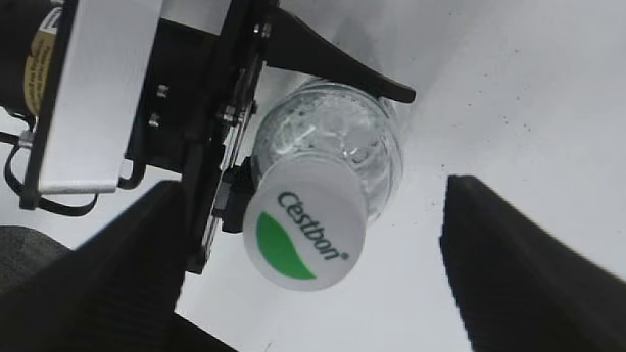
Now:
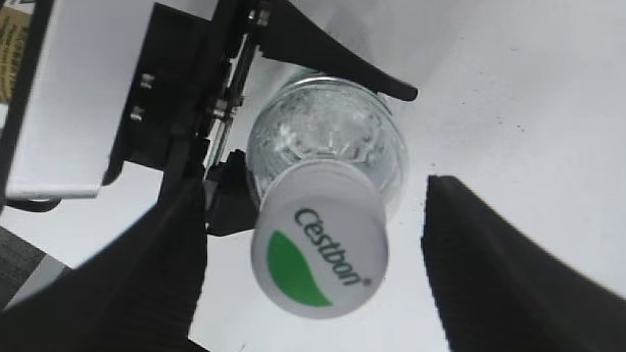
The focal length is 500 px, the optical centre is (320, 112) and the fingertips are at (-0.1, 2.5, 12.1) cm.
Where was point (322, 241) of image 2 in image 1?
[303, 220]
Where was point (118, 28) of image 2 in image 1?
[128, 42]
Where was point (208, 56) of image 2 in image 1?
[217, 67]
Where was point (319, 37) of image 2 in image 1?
[320, 46]
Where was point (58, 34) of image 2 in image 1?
[78, 50]
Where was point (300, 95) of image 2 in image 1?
[302, 100]
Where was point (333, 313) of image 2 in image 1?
[318, 286]
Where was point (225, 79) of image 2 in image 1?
[235, 87]
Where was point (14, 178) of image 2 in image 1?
[44, 174]
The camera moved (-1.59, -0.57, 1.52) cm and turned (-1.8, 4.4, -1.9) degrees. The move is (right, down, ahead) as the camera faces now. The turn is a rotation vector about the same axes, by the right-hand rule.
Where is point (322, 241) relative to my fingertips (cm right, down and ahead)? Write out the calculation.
Same point in image 1: (303, 220)
Lens distortion: small
Corrected for the turn = (303, 220) rotated by (1.8, -4.4, 1.9) degrees = (261, 203)
Parallax in x = 261 - 322 = -61 px
Pixels from centre = 261 - 320 = -59 px
Depth = (focal length × move right - pixels from centre × move ahead) / parallax = (500 × (-1.59) - (-59) × 1.52) / (-61) = (-795 - (-89.68)) / (-61) = -705.32 / (-61) = 11.6 cm
Right of the camera = (x - centre x) × depth / focal length = (322 - 320) × 11.6 / 500 = 0.0 cm
Down from the camera = (y - centre y) × depth / focal length = (241 - 112) × 11.6 / 500 = 3.0 cm
From the fingertips = (right, down, depth) - fingertips = (0.0, 3.0, 11.6) - (-0.1, 2.5, 12.1) = (0.1, 0.5, -0.5) cm
Between the fingers? yes
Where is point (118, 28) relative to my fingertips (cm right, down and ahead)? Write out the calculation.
Same point in image 1: (128, 42)
Lens distortion: small
Corrected for the turn = (128, 42) rotated by (1.8, -4.4, 1.9) degrees = (84, 16)
Parallax in x = 84 - 118 = -34 px
Pixels from centre = 84 - 320 = -236 px
Depth = (focal length × move right - pixels from centre × move ahead) / parallax = (500 × (-1.59) - (-236) × 1.52) / (-34) = (-795 - (-358.72)) / (-34) = -436.28 / (-34) = 12.8 cm
Right of the camera = (x - centre x) × depth / focal length = (118 - 320) × 12.8 / 500 = -5.2 cm
Down from the camera = (y - centre y) × depth / focal length = (28 - 112) × 12.8 / 500 = -2.2 cm
From the fingertips = (right, down, depth) - fingertips = (-5.2, -2.2, 12.8) - (-0.1, 2.5, 12.1) = (-5.1, -4.7, 0.7) cm
Between the fingers? no
